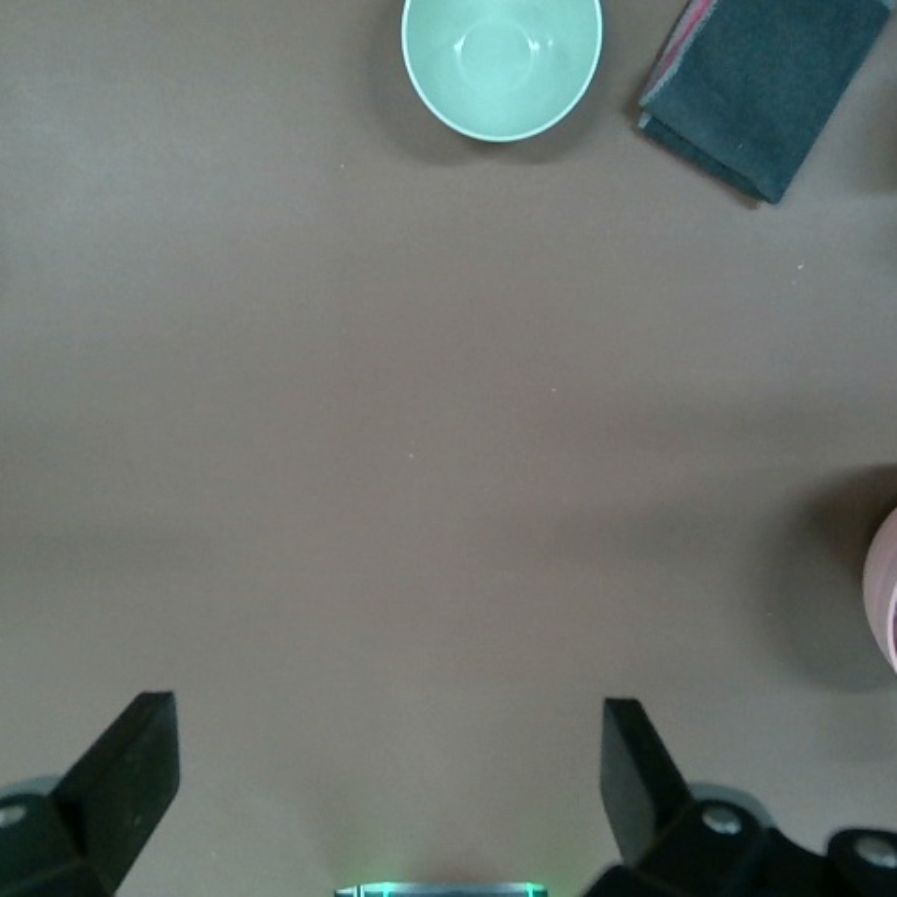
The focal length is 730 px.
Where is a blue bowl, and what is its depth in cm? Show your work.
Location: (499, 70)
Edge pixels: (408, 71), (593, 71)
Span in pixels = 593 - 408 = 185 px
Actual span ≈ 11.7 cm
Depth = focal length * actual span / span in pixels = 730 * 11.7 / 185 = 46.2 cm
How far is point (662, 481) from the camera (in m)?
0.56
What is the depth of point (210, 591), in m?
0.59
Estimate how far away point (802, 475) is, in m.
0.57
